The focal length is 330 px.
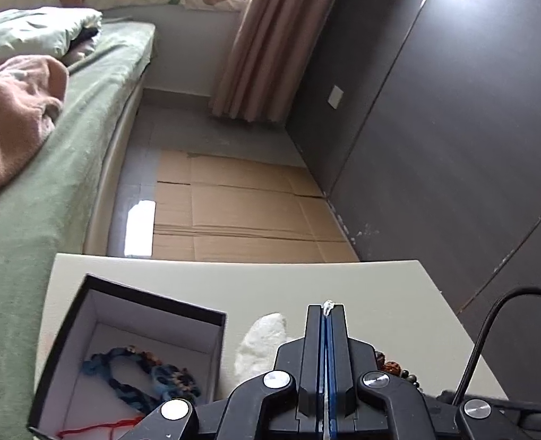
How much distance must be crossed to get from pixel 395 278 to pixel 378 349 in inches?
4.47

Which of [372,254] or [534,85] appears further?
[372,254]

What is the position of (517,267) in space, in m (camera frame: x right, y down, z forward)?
(0.518, 0.098, 0.541)

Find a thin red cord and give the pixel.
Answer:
[117,424]

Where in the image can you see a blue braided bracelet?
(135, 379)

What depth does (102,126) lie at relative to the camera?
1.668 ft

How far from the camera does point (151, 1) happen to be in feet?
3.966

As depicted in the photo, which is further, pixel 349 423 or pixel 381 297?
pixel 381 297

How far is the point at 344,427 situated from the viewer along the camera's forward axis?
0.212ft

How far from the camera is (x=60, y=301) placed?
226mm

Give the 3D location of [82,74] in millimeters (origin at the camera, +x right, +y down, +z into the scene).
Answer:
(-435, -321, 595)

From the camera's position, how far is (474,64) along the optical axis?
2.162 ft

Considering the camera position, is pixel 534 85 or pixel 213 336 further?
pixel 534 85

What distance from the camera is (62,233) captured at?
0.305 metres

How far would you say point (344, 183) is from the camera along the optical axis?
3.946 feet

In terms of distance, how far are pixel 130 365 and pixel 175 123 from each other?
1451mm

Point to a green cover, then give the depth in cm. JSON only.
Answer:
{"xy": [55, 158], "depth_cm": 36.8}

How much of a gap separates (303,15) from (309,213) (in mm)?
947

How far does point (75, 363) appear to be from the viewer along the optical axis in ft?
0.584

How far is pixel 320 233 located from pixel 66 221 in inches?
36.12
